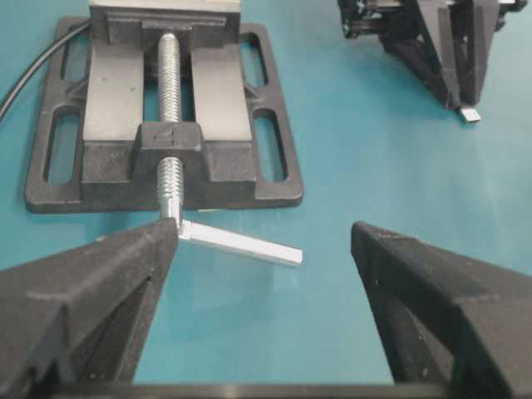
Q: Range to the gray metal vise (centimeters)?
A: 37.5 cm
